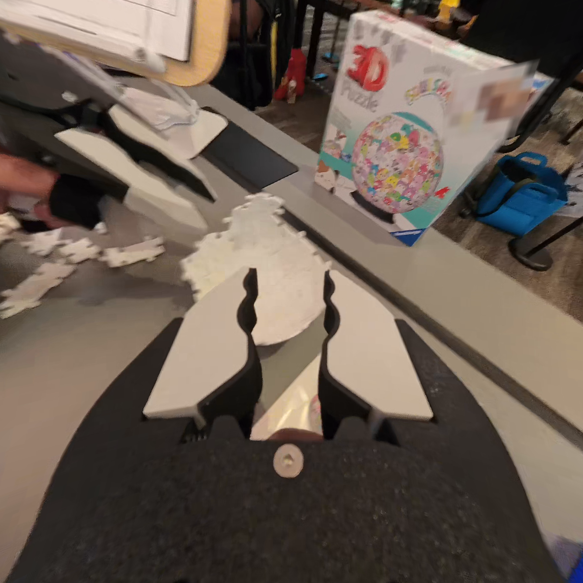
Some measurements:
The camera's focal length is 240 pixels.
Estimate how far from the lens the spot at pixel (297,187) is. Somewhere near 39.8 centimeters.
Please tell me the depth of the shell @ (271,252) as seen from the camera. 25.1 centimeters from the camera.
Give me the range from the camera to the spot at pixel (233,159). 41.1 centimeters from the camera.
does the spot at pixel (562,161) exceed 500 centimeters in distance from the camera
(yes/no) No
